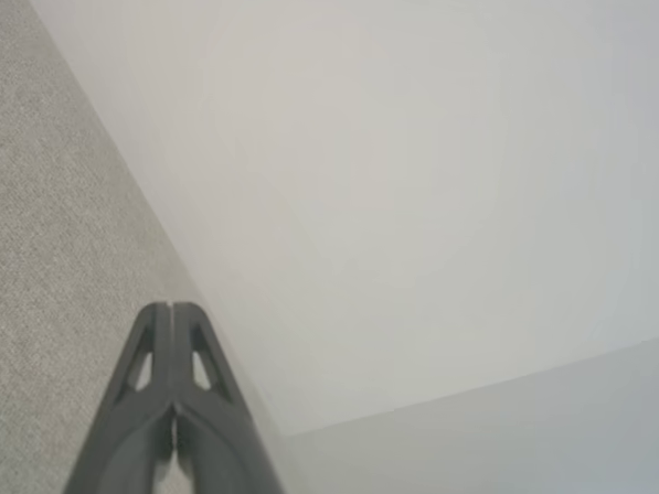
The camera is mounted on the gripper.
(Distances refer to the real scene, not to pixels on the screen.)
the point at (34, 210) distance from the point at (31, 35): 0.154 m.
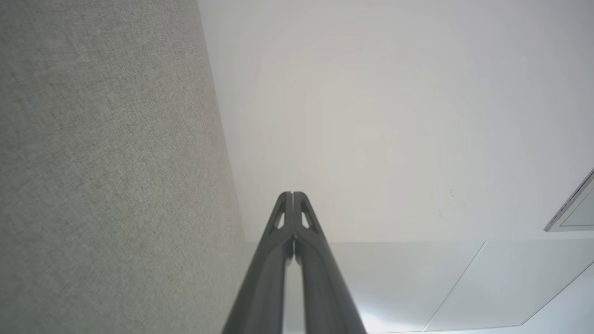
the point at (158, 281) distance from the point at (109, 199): 0.103 m.
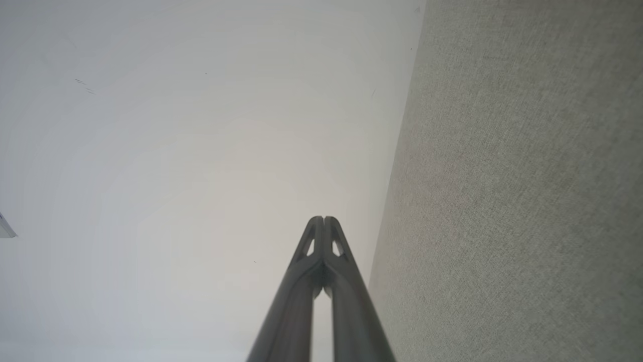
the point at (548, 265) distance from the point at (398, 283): 0.264 m.
